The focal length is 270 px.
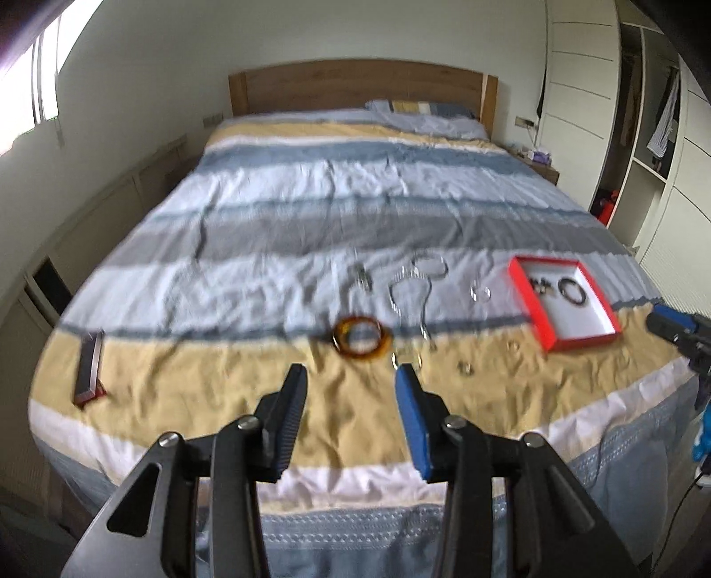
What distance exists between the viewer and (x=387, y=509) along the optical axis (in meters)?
0.21

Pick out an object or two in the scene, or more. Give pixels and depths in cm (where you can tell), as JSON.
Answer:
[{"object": "silver bracelet", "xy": [430, 266]}, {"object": "striped bedspread", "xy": [311, 214], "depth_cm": 63.0}, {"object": "wooden headboard", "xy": [356, 87], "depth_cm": 139.0}, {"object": "wardrobe", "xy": [645, 134]}, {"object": "silver necklace", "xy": [409, 296]}, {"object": "dark bracelet", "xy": [572, 290]}]

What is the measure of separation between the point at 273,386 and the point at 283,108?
6.007ft

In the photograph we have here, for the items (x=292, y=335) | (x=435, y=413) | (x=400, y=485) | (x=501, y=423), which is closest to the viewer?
(x=435, y=413)

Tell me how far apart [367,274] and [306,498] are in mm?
360

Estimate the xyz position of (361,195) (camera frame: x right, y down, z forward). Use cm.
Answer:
(2.5, -28.3, 70.6)

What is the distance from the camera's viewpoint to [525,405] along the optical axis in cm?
29.1

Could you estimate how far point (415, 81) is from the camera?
135.1 centimetres

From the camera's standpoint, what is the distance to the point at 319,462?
0.27m

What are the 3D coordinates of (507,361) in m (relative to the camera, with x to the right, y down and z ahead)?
(0.226, 0.091, 0.345)

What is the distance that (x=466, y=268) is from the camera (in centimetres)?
49.2

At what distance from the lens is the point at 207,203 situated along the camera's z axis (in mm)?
704

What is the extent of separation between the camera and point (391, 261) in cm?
50.1

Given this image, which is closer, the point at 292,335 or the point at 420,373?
the point at 420,373

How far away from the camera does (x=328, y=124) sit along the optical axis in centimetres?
126.2

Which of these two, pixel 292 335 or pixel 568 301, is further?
pixel 568 301

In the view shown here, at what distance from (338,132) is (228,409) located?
4.507ft

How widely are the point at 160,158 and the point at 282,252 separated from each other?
1646mm
